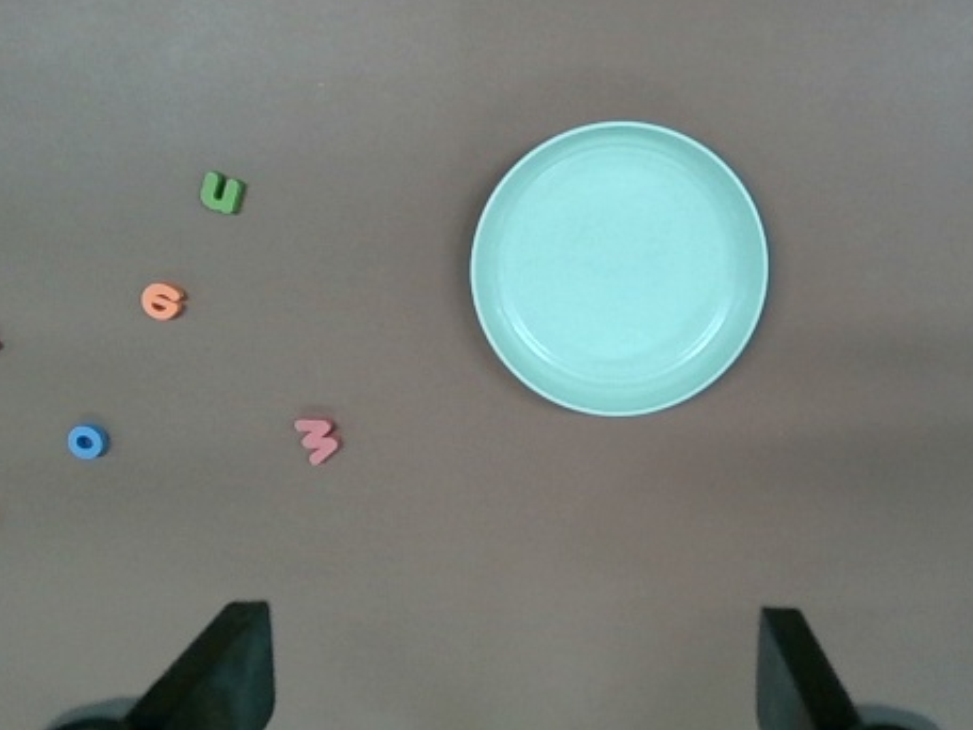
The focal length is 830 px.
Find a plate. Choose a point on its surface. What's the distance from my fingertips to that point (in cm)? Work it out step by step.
Where the fingertips would meet: pixel (522, 626), depth ≈ 16.4 cm
Plate: pixel (621, 237), depth ≈ 56.7 cm
Forward = object depth - fingertip depth = 56.7 - 16.4 = 40.3 cm
Right of the fingertips ≈ 4.2 cm
Down from the fingertips ≈ -12.0 cm
Straight-line distance = √(forward² + right² + down²) = √(40.3² + 4.2² + (-12.0)²) = 42.3 cm
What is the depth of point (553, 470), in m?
0.61
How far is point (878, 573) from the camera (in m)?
0.63
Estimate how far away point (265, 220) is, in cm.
56.8
